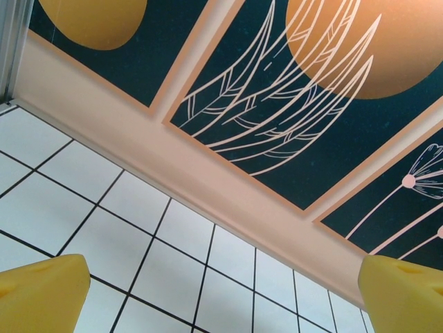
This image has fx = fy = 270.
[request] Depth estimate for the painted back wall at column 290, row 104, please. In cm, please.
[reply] Maybe 43.3 cm.
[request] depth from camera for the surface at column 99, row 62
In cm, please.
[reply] Estimated at 44.2 cm.
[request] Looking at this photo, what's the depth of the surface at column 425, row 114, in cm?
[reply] Around 41.2 cm.
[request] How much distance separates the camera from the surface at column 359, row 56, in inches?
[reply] About 15.1 in from the camera.
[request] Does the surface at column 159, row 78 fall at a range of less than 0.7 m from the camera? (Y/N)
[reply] Y.
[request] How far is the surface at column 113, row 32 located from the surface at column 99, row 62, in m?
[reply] Estimated: 0.057 m.
